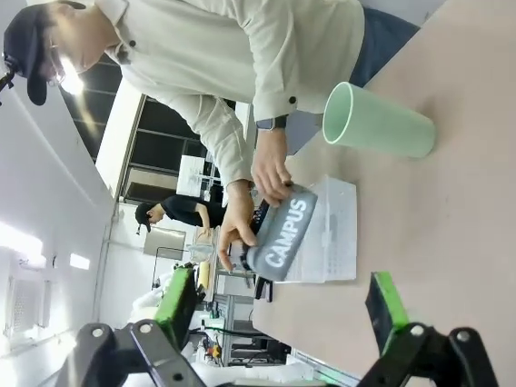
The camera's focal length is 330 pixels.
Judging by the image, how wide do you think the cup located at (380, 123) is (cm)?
7.3 cm
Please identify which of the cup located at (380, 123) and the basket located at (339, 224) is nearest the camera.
the cup
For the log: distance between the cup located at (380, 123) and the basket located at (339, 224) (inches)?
10.5 in
